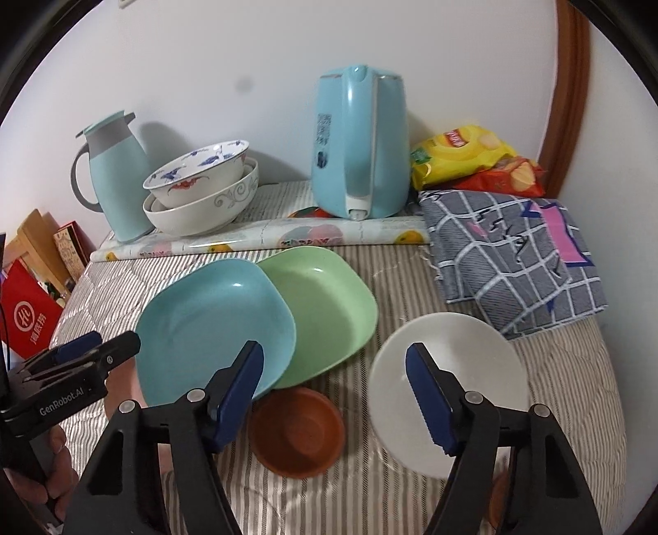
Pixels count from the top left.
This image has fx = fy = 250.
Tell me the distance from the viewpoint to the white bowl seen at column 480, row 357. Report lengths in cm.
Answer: ~17.4 centimeters
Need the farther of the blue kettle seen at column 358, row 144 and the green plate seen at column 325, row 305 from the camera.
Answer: the green plate
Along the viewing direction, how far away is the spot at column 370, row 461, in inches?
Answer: ~6.4 inches
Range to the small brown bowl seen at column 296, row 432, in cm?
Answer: ~17.3 centimeters
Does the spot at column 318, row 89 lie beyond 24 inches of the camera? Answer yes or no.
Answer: no
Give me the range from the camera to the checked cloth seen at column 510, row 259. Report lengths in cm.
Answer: ~23.9 centimeters
